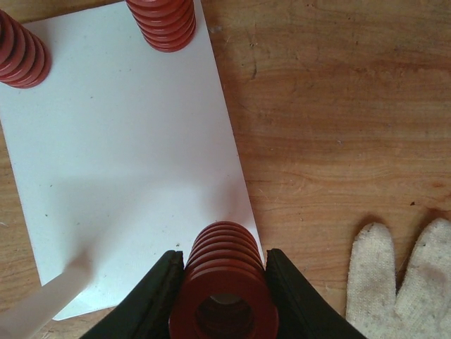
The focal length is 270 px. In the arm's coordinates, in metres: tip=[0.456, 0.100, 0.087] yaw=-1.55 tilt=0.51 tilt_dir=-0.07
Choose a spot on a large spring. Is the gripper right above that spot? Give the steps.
Large spring: at (224, 282)
Where the gripper would land: (225, 262)
Offset right in the image: about -0.001 m
Offset up in the image: about 0.000 m
Image right, in the arm's axes = (cos(yaw), sin(yaw)) = (cos(-1.55), sin(-1.55)) = (0.021, -1.000)
Image up, in the arm's axes = (-sin(yaw), cos(yaw)) = (1.000, 0.021)
Move = offset right * image right + offset up * image up = -0.001 * (0.021, -1.000) + 0.000 * (1.000, 0.021) = (0.000, 0.001) m
Target = tip + move = (0.456, 0.100) + (0.000, 0.001) = (0.456, 0.101) m
Distance to move = sqrt(0.000^2 + 0.001^2) = 0.001 m
Lined up (within 0.02 m)? 0.001 < 0.02, so yes
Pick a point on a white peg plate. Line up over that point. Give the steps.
White peg plate: at (127, 162)
Where the gripper would land: (225, 262)
Offset right in the image: about -0.051 m
Offset up in the image: about 0.038 m
Image right, in the arm's axes = (cos(yaw), sin(yaw)) = (cos(-1.55), sin(-1.55)) = (0.021, -1.000)
Image up, in the arm's axes = (-sin(yaw), cos(yaw)) = (1.000, 0.021)
Move = offset right * image right + offset up * image up = -0.051 * (0.021, -1.000) + 0.038 * (1.000, 0.021) = (0.037, 0.052) m
Target = tip + move = (0.456, 0.100) + (0.037, 0.052) = (0.493, 0.152) m
Distance to move = sqrt(0.037^2 + 0.052^2) = 0.064 m
Lined up before moving (within 0.02 m)? 0.064 >= 0.02, so no
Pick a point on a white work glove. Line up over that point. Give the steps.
White work glove: at (421, 293)
Where the gripper would land: (225, 262)
Offset right in the image: about 0.115 m
Offset up in the image: about -0.038 m
Image right, in the arm's axes = (cos(yaw), sin(yaw)) = (cos(-1.55), sin(-1.55)) = (0.021, -1.000)
Image up, in the arm's axes = (-sin(yaw), cos(yaw)) = (1.000, 0.021)
Move = offset right * image right + offset up * image up = 0.115 * (0.021, -1.000) + (-0.038) * (1.000, 0.021) = (-0.036, -0.116) m
Target = tip + move = (0.456, 0.100) + (-0.036, -0.116) = (0.420, -0.016) m
Distance to move = sqrt((-0.036)^2 + (-0.116)^2) = 0.121 m
Lined up before moving (within 0.02 m)? 0.121 >= 0.02, so no
